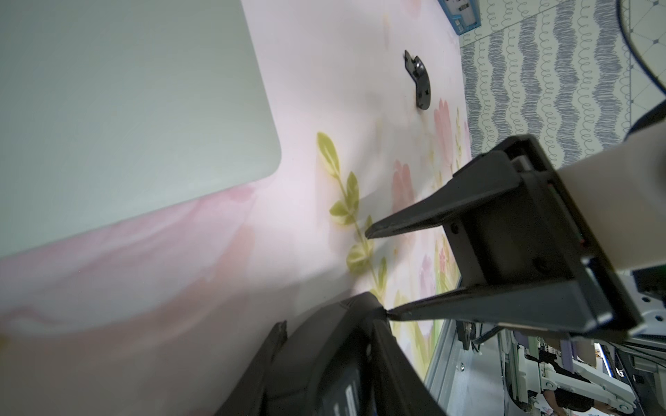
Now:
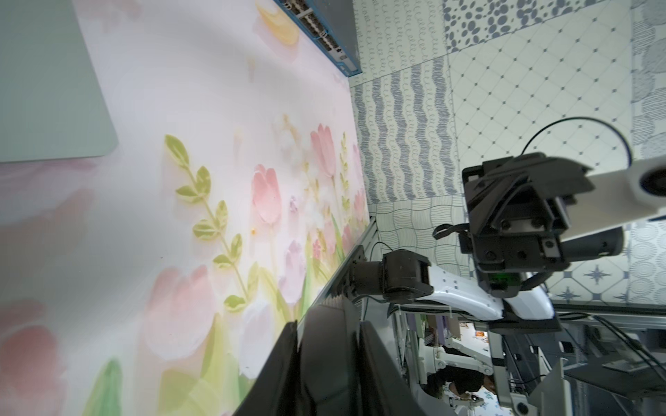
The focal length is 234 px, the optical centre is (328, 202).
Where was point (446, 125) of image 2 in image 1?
[613, 84]
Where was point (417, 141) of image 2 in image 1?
[557, 112]
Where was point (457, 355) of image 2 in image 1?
[574, 379]
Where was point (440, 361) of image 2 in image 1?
[548, 381]
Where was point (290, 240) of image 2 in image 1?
[423, 253]
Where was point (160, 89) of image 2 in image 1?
[309, 67]
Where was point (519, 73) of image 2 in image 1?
out of view
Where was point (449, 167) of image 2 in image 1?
[610, 144]
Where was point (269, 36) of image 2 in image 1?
out of view
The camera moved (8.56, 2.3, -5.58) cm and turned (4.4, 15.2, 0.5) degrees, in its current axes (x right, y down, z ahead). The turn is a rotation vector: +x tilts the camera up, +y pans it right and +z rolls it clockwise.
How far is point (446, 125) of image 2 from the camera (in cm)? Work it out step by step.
Match in image 1: (613, 84)
Lens distortion: small, but non-square pixels can throw off triangulation
Depth by eye ≈ 66.3 cm
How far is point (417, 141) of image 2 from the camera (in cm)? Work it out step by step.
Match in image 1: (557, 112)
Lens distortion: small
With the camera's turn undone = (557, 112) rotated by (-4.4, -15.2, -0.5) degrees = (455, 145)
Parallax in x = 455 − 417 = 38 px
Pixels from centre = 455 − 328 = 127 px
Depth = (focal length × move right − pixels from centre × move ahead) / parallax = (234 × 8.56 − 127 × (-5.58)) / 38 = (2003.04 − (-708.66)) / 38 = 2711.7 / 38 = 71.4 cm
